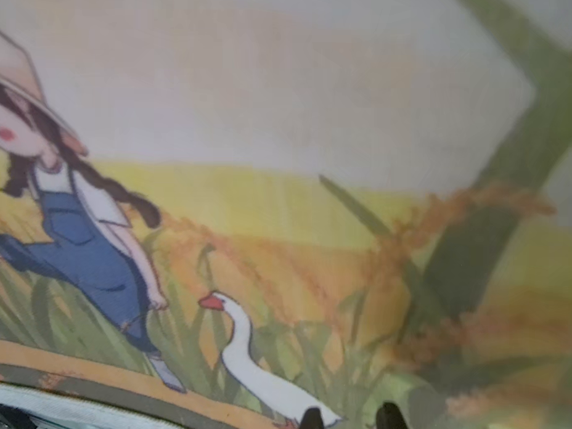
Quick one: the surface at <270, 211> nearer the lens than the surface at <200, 10>?
Options: Yes | No
Answer:
No
distance from camera to the surface at <331, 44>?
Options: 35 mm | 59 mm
Answer:
59 mm
Are the camera and the surface at <545, 384> separated by more than 30 mm?
Options: Yes | No
Answer:
Yes
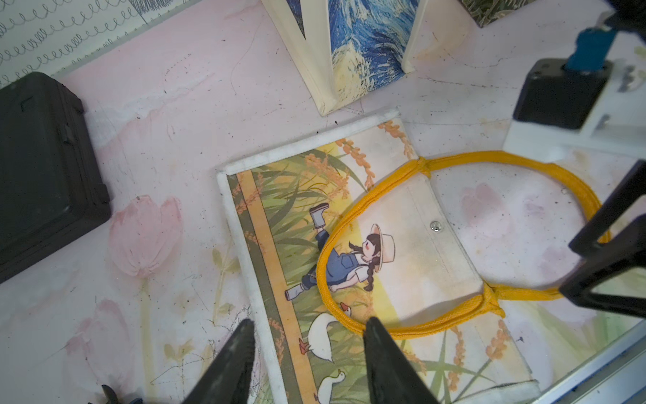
Quick one: the surface at <526, 348> nearer the lens than the surface at <189, 38>?
Options: Yes | No
Answer:
Yes
distance from camera to the surface at <102, 178>?
Options: 1651 mm | 979 mm | 581 mm | 345 mm
Answer:
345 mm
Are the camera and the surface at <213, 174> separated by more than 750 mm?
Options: No | Yes
Answer:
No
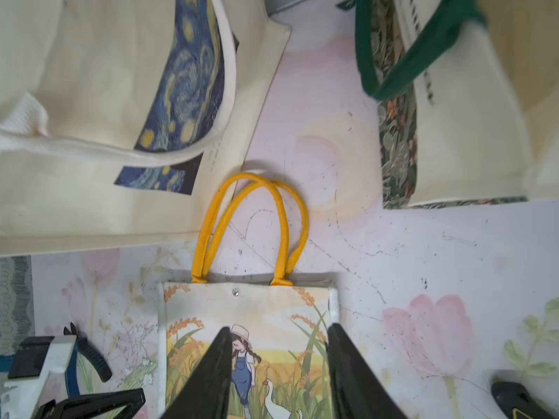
Quick one: the surface at <146, 212> nearer the lens than the surface at <450, 103>?
Options: Yes | No
Answer:
No
distance from camera to the surface at <303, 126>?
Options: 173 mm | 371 mm | 544 mm | 253 mm
Answer:
371 mm
Are the camera and the surface at <137, 103> separated by more than 400 mm?
Options: Yes | No
Answer:
No
